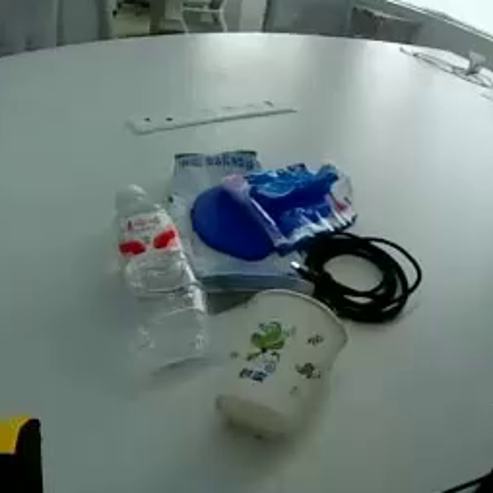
The real-world width of the cup is close to 7 cm.
The depth of the cup is 23 cm.
